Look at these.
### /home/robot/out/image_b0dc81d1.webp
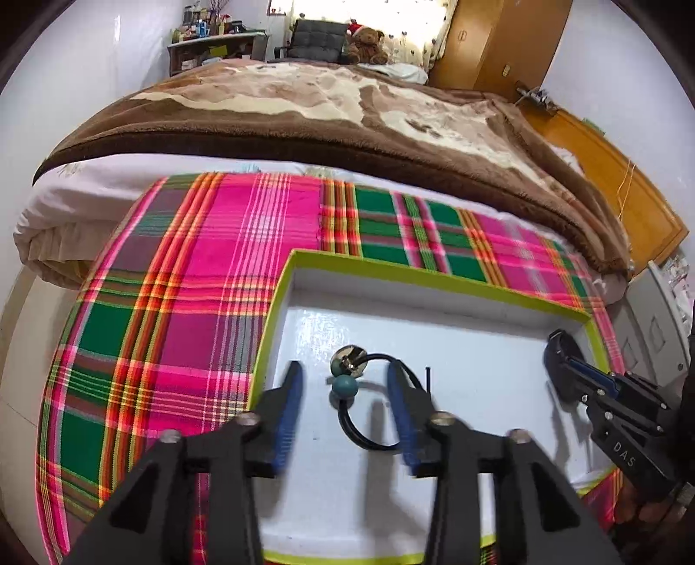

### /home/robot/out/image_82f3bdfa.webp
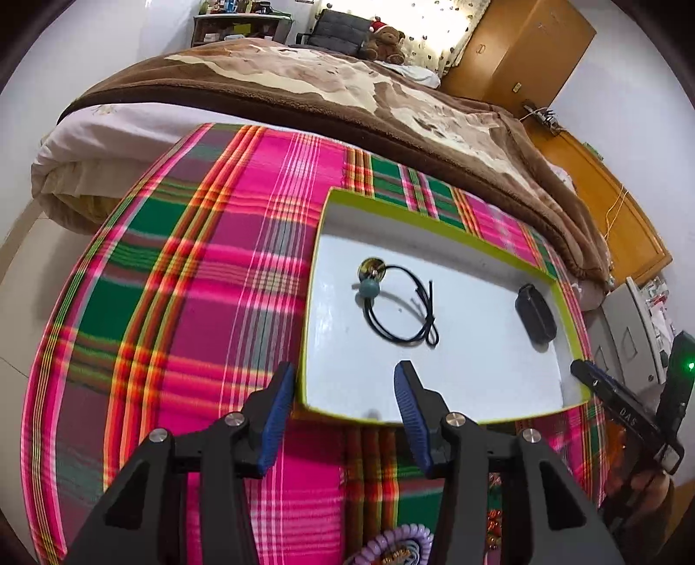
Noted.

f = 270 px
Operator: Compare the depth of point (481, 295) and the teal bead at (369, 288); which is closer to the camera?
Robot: teal bead at (369, 288)
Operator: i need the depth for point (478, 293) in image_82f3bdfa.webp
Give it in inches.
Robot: 8.6
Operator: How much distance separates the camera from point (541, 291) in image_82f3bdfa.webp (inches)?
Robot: 9.9
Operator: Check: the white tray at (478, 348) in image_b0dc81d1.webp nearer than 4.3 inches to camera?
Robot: Nope
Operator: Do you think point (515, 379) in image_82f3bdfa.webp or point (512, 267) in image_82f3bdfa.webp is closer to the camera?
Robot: point (515, 379) in image_82f3bdfa.webp
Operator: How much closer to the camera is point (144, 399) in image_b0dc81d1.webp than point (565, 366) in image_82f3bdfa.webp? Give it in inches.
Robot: 3.9
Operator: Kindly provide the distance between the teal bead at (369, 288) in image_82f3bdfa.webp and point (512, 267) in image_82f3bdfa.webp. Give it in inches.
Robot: 6.7
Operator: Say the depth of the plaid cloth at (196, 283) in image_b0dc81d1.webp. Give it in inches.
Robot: 6.1
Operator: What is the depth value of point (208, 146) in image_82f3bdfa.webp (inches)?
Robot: 8.3
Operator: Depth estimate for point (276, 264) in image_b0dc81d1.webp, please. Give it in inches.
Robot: 6.9
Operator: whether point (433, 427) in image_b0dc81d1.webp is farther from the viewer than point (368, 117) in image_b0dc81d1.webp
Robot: Nope
